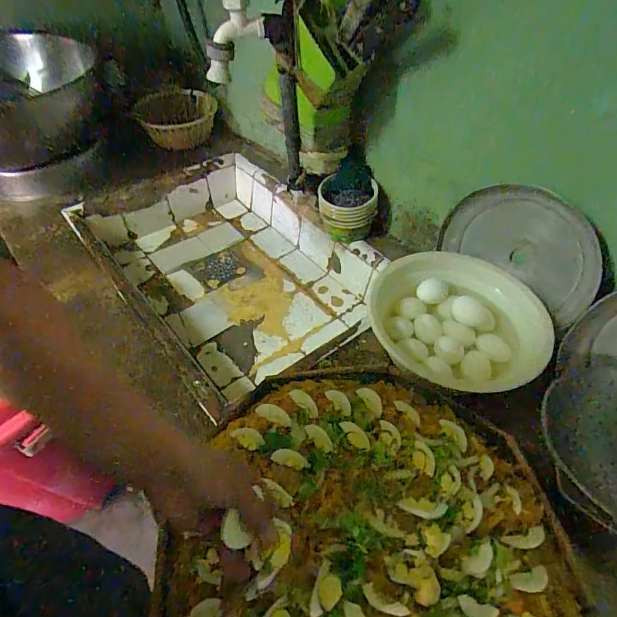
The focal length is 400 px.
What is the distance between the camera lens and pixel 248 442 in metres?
0.460

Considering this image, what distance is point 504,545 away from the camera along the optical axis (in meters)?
0.405

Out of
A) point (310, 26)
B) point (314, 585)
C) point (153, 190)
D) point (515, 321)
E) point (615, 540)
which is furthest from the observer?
point (153, 190)

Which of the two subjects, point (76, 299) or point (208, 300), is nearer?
point (76, 299)

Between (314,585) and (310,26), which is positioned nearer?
(314,585)

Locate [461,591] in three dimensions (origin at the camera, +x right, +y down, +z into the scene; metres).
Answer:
(0.144, 0.265, 0.376)

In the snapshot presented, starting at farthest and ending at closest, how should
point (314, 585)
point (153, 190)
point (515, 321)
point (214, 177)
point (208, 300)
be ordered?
1. point (214, 177)
2. point (153, 190)
3. point (208, 300)
4. point (515, 321)
5. point (314, 585)

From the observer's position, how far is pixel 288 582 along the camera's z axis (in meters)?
0.372

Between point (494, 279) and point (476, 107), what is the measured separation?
0.968 feet

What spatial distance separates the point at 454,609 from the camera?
0.366 m

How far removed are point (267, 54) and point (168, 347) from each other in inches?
18.44

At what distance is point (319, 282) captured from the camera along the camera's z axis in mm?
872

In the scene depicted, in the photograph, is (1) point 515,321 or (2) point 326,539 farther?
(1) point 515,321

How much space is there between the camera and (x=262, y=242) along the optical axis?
37.39 inches

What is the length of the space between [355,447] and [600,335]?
0.360m

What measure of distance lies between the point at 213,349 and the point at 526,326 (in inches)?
20.90

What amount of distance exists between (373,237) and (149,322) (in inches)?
17.85

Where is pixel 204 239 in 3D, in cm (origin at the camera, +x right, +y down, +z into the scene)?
(-24.7, -16.3, 94.9)

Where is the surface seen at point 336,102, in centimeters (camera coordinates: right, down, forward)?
(4.2, -31.0, 60.3)

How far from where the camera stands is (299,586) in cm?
37.1

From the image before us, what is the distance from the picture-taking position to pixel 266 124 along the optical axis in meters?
0.776

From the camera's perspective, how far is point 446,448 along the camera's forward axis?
0.471 meters

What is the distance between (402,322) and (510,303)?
181 millimetres
